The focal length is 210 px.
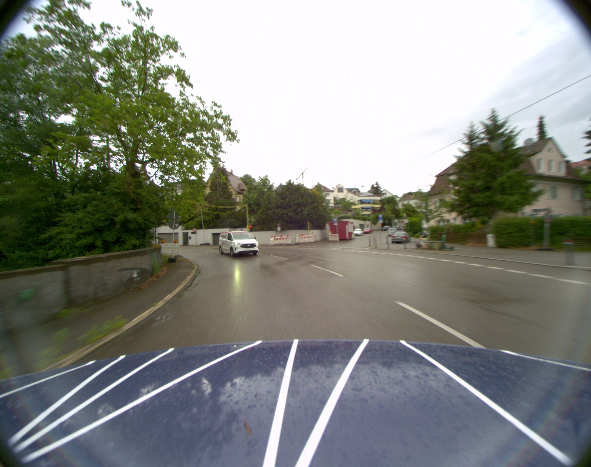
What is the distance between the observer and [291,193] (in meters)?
29.9

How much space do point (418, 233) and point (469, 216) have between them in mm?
11945

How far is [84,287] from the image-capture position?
14.3ft

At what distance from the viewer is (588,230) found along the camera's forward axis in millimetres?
14194

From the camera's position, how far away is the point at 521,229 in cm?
1526

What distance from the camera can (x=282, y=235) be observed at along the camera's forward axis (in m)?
30.4

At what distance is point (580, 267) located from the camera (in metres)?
7.40

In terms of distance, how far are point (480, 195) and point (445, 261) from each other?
14.7m

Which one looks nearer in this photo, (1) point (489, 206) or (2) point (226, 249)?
(2) point (226, 249)

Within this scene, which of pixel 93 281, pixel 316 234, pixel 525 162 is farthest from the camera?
pixel 316 234

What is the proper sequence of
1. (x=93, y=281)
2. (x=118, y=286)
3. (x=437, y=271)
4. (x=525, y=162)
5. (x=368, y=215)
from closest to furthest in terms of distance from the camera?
(x=93, y=281) < (x=118, y=286) < (x=437, y=271) < (x=525, y=162) < (x=368, y=215)

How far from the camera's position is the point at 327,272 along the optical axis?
28.0 ft

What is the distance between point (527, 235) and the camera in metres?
15.0

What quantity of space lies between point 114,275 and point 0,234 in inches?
489

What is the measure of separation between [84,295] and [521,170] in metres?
34.4

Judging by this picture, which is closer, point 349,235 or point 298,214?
point 298,214

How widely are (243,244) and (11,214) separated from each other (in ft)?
39.9

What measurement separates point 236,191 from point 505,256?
45.0 metres

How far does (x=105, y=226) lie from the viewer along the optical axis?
35.0 feet

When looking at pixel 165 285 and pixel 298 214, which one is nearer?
pixel 165 285

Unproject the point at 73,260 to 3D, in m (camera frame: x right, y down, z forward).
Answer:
(-12.22, 1.37, 11.38)

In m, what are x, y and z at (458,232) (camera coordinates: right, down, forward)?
(16.09, -0.33, 20.59)

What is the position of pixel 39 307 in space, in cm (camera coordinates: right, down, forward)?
(-442, 123, 357)
